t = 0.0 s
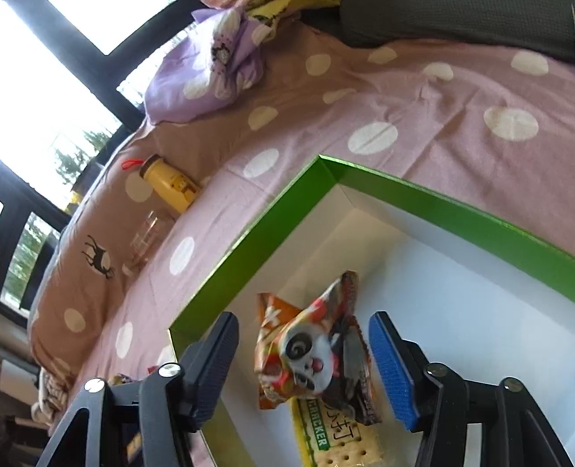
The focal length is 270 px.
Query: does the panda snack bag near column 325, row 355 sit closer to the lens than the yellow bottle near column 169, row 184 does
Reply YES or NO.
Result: YES
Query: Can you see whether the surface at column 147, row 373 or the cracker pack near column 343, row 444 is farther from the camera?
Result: surface at column 147, row 373
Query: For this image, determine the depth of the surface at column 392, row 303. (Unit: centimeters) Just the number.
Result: 18.8
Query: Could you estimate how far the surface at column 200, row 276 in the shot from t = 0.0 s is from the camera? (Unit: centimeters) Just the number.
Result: 36.2
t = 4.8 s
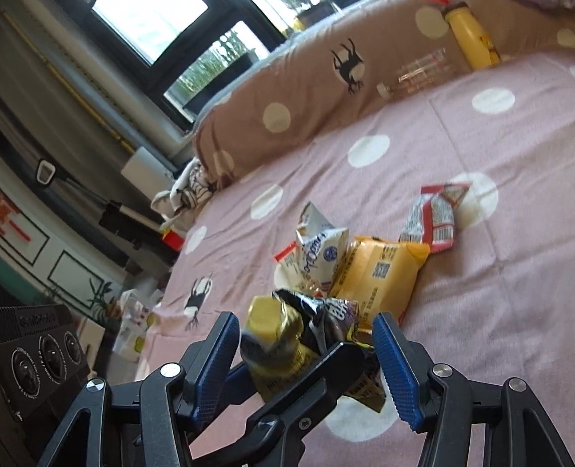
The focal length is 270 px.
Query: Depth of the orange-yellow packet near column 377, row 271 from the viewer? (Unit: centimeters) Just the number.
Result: 20.7
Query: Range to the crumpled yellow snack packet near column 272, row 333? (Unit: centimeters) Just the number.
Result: 10.9
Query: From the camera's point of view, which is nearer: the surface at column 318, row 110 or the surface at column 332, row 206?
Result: surface at column 332, row 206
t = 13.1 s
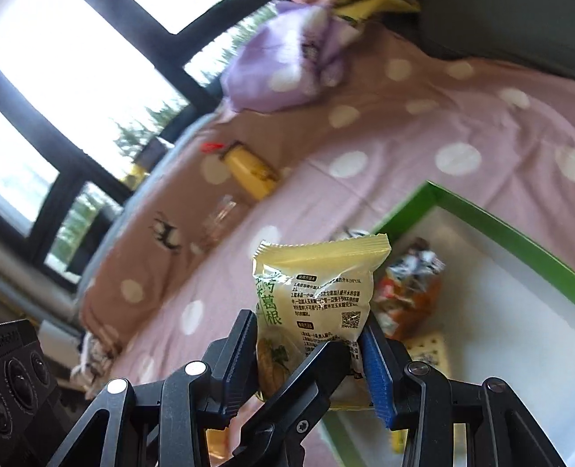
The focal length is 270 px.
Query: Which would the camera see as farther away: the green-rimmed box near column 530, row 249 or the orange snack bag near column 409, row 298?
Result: orange snack bag
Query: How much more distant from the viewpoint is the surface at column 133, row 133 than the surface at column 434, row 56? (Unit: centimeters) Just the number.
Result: 63.3
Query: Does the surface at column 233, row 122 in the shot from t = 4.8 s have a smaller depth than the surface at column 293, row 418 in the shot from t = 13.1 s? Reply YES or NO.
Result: NO
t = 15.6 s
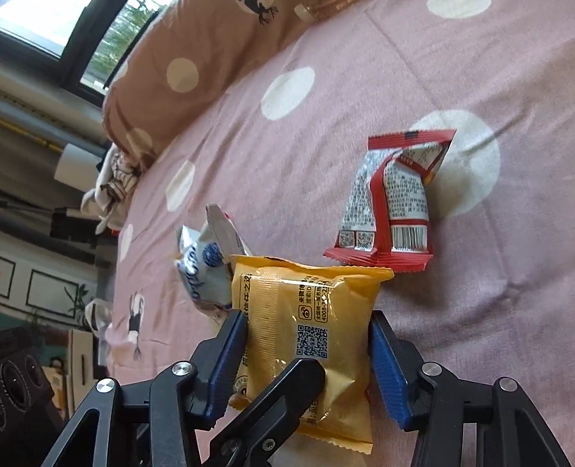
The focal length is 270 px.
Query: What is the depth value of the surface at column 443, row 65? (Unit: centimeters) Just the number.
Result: 14.6
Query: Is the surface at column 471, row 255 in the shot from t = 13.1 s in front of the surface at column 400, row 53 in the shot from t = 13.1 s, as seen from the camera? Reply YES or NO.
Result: YES
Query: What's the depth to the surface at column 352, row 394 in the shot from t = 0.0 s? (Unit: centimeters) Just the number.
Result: 11.2
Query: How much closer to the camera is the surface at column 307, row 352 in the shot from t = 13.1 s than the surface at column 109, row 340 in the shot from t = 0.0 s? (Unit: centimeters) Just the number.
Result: 34.7
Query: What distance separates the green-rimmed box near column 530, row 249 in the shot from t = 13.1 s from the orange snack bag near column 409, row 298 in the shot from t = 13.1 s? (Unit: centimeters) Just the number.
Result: 10.7
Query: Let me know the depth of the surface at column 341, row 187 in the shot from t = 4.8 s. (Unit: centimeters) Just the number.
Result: 36.3
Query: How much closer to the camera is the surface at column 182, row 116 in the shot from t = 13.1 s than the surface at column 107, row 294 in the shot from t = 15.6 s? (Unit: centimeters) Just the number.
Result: 74.7
